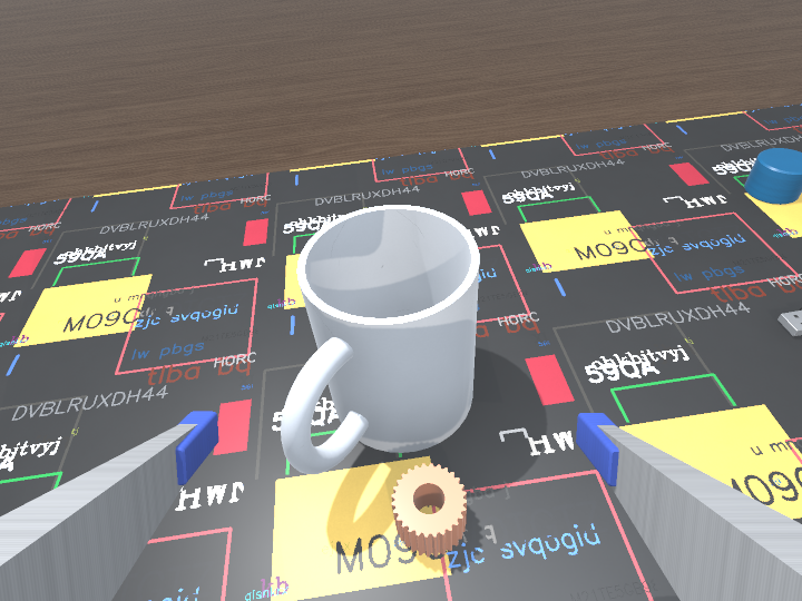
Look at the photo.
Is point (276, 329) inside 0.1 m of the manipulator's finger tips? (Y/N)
N
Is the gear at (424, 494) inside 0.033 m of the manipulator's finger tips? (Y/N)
N
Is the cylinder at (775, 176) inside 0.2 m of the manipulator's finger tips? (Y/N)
N
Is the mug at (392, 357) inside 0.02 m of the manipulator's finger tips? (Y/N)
N
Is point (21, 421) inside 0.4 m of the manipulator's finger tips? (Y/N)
Y
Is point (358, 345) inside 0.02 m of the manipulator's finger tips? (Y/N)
N
